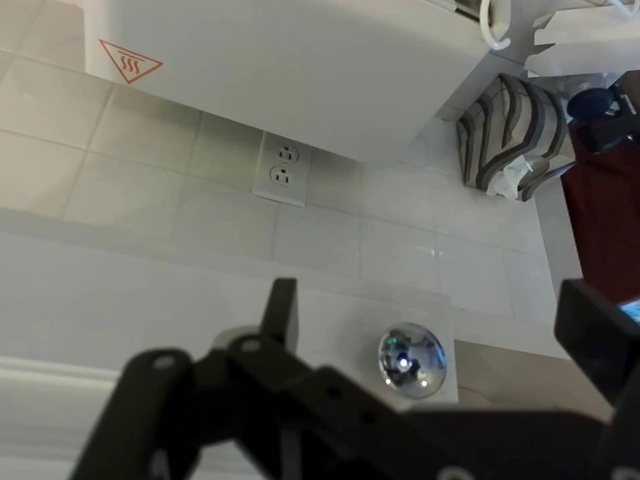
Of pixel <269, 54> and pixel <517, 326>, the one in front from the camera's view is pixel <517, 326>.
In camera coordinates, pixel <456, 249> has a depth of 686 mm.
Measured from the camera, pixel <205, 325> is 202 mm away.
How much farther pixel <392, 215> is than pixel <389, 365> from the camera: 472 mm.
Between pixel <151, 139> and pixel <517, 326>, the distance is 498 mm.
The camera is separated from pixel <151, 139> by 616 mm.
